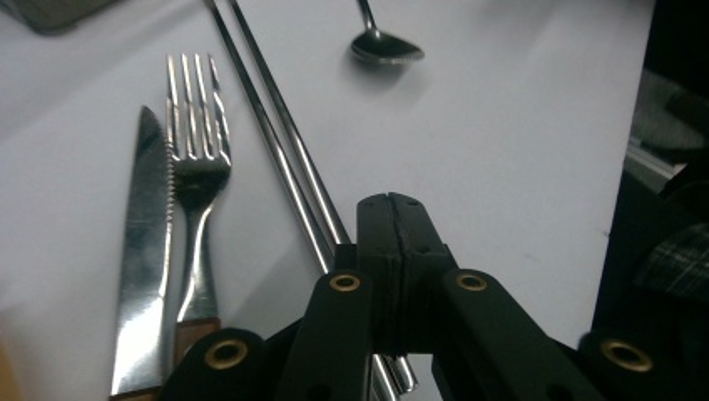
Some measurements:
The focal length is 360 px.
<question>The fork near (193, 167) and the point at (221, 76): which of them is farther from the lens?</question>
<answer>The point at (221, 76)</answer>
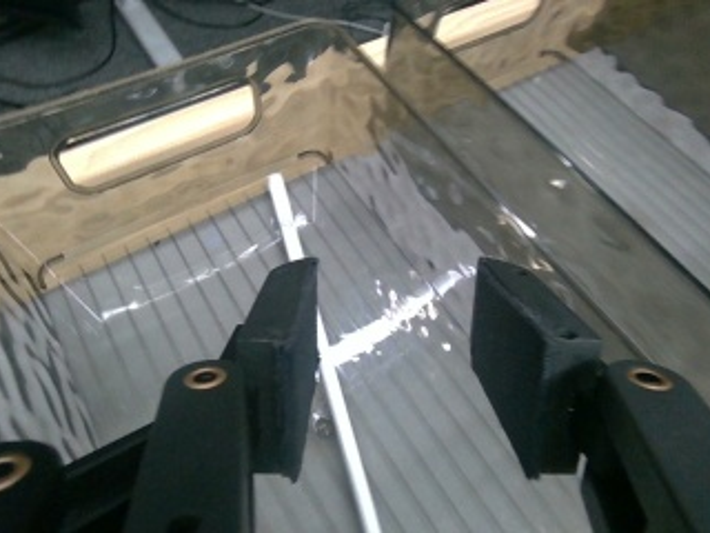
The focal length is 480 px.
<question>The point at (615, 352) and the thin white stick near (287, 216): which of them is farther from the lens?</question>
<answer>The thin white stick near (287, 216)</answer>
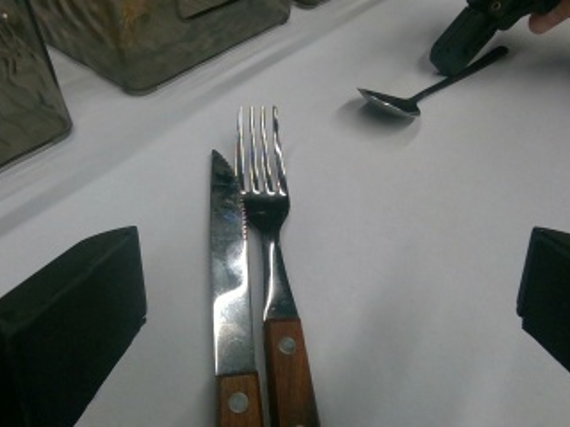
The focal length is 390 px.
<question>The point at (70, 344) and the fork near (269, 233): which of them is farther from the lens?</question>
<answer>The fork near (269, 233)</answer>
